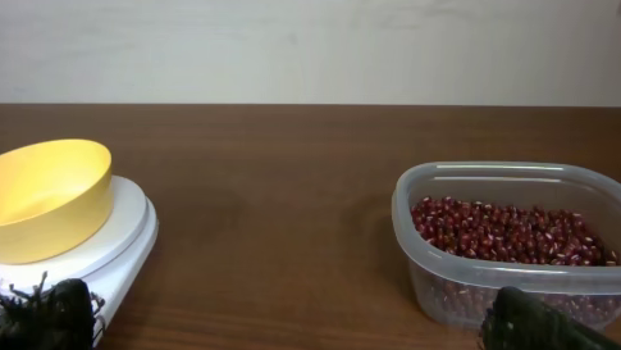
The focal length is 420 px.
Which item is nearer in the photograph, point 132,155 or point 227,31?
point 132,155

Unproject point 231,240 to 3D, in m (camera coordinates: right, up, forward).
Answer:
(-0.071, -0.058, 0.372)

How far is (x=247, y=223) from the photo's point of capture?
15.39 inches

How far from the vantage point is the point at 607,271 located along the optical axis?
0.768 ft

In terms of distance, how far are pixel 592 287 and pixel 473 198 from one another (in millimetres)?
115

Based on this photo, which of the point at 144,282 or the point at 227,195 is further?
the point at 227,195

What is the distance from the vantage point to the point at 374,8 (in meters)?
0.545

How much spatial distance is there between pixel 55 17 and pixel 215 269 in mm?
493

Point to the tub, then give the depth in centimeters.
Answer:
(466, 299), 26.3 centimeters

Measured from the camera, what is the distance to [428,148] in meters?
0.503

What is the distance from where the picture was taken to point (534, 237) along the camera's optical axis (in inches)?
12.01

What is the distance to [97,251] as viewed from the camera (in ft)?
1.015

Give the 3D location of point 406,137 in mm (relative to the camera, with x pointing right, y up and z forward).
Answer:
(120, 47, 527)

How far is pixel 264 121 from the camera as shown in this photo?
1.899 ft

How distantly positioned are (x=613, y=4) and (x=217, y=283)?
0.576 metres

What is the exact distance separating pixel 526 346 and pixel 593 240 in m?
0.271

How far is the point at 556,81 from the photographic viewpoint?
578 millimetres

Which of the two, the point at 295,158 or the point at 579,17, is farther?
the point at 579,17
